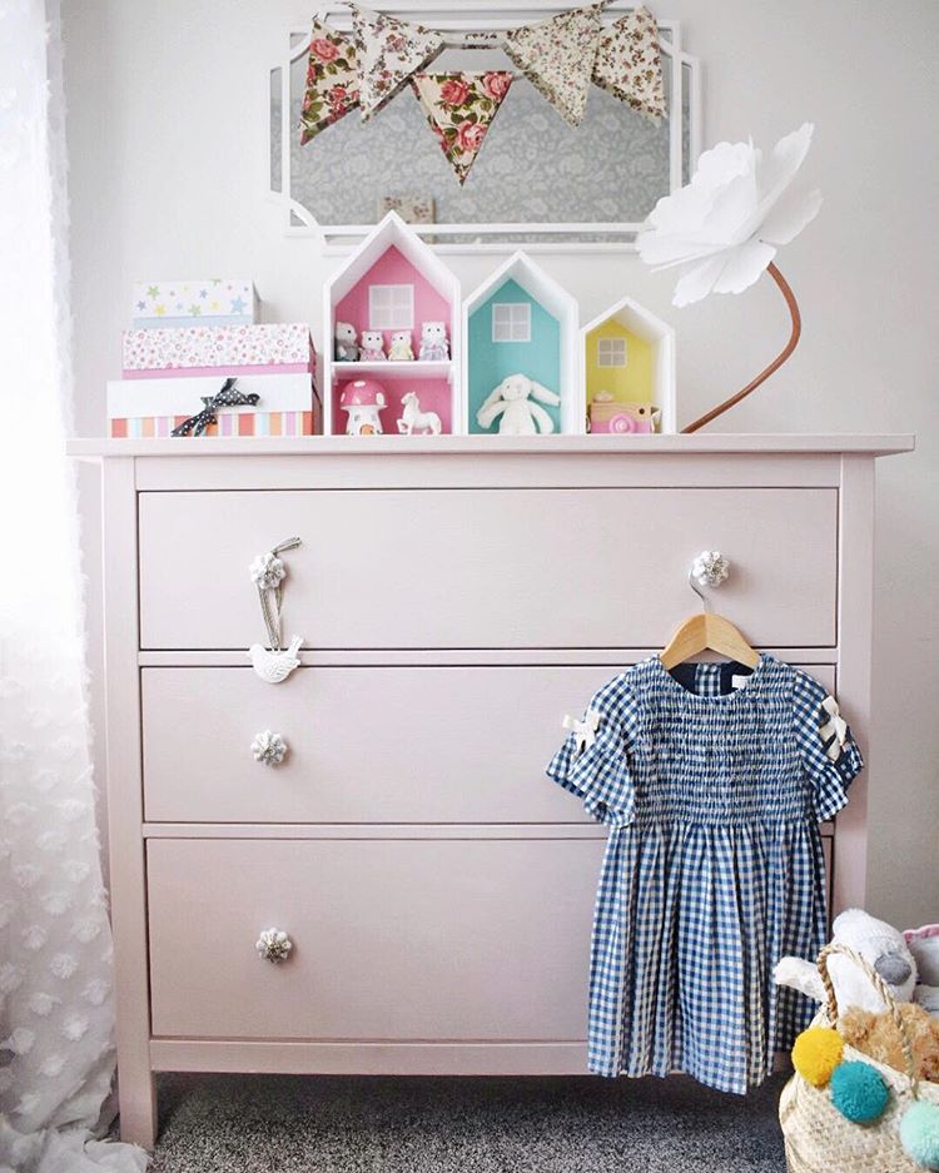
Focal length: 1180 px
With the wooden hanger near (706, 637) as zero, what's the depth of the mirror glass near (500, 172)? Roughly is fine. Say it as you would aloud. thirty-nine centimetres
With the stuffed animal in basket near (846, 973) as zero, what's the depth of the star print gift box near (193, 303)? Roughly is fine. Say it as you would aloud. twenty-nine centimetres
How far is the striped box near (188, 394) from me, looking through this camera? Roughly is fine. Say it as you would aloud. one hundred fifty-nine centimetres
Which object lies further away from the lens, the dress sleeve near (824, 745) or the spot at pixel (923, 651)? the spot at pixel (923, 651)
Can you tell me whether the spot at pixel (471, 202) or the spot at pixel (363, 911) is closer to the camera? the spot at pixel (363, 911)
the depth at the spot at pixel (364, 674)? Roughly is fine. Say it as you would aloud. one hundred forty-seven centimetres
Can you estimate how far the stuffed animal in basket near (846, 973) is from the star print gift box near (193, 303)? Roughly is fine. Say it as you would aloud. one hundred twenty-two centimetres
